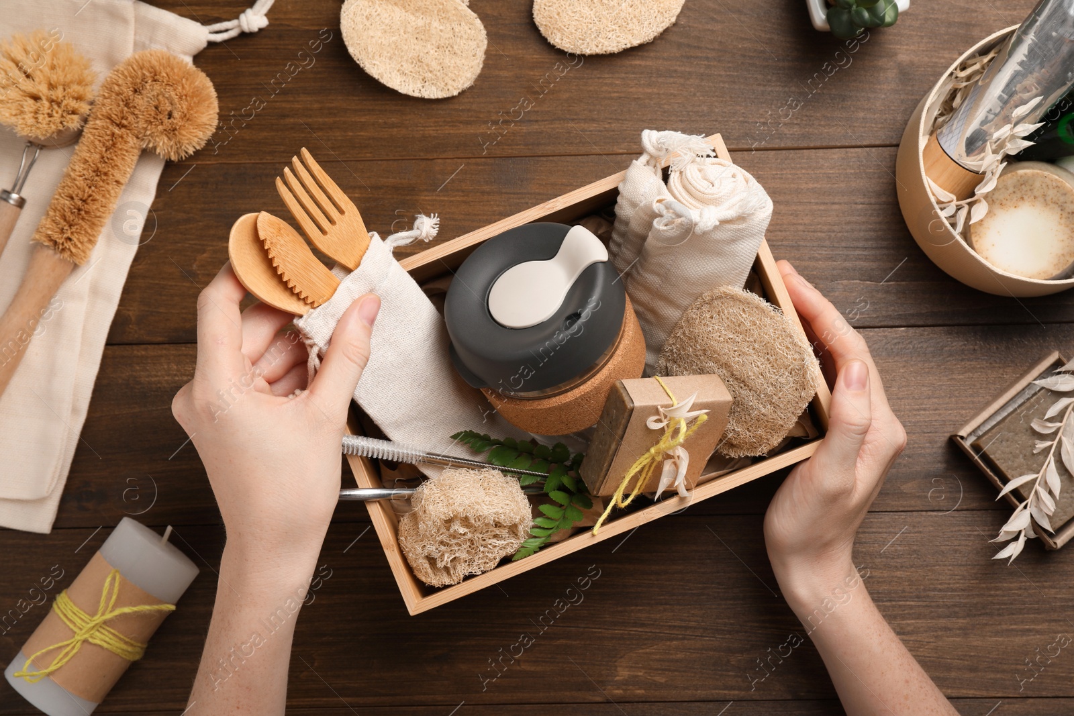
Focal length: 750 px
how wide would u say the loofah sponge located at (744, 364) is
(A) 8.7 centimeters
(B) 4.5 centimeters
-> A
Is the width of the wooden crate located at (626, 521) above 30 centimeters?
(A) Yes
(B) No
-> B
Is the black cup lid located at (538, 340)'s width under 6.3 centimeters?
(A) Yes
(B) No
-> B
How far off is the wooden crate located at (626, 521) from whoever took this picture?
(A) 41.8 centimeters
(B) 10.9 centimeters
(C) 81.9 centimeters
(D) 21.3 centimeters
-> A
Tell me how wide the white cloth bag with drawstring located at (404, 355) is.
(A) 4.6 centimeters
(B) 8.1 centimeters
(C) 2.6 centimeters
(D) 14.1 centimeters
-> B
